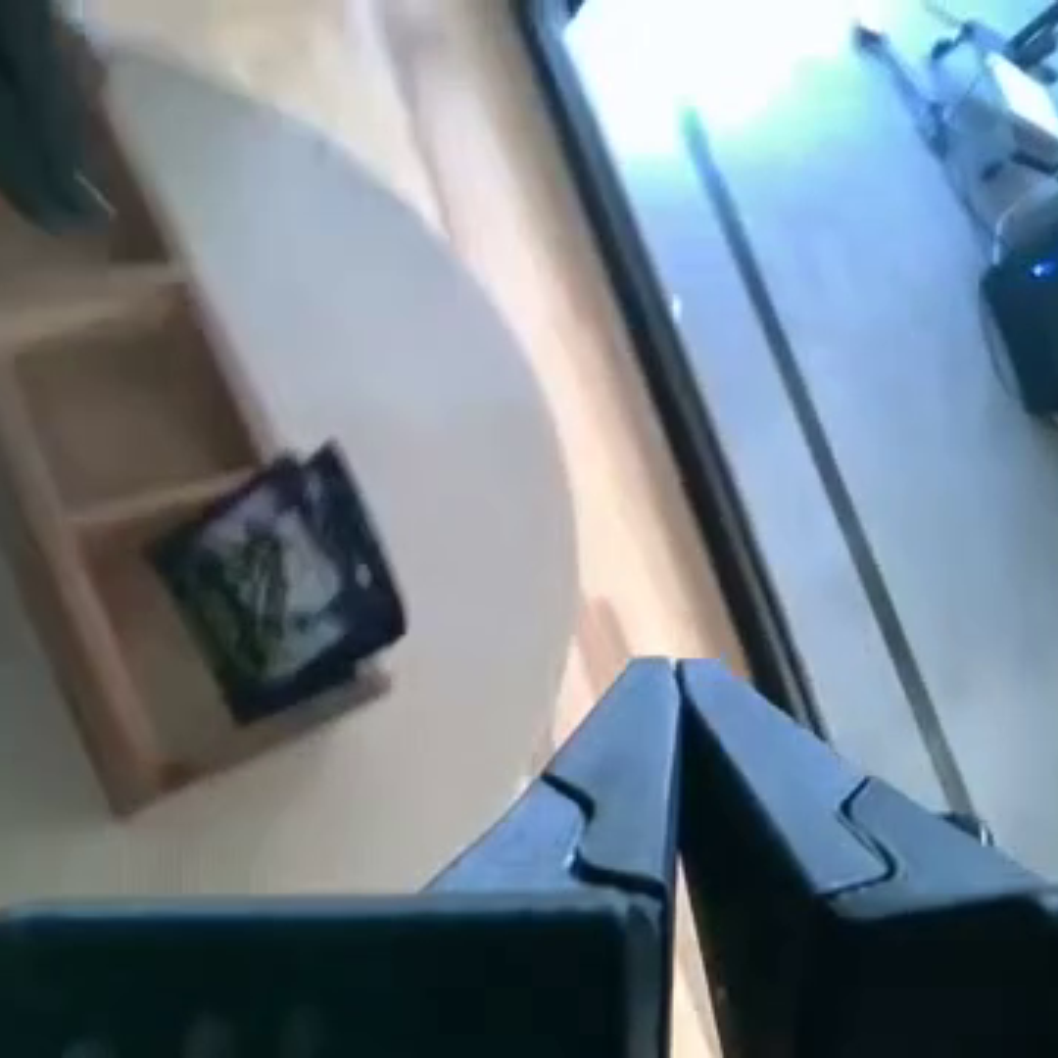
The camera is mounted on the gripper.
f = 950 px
Measure the width of the dark tea packet located at x=274, y=568 from the image. A rough figure will do.
Answer: About 65 mm.
In this picture, how far from the camera is the dark tea packet located at x=274, y=568? A rough figure will do.
Answer: About 289 mm.
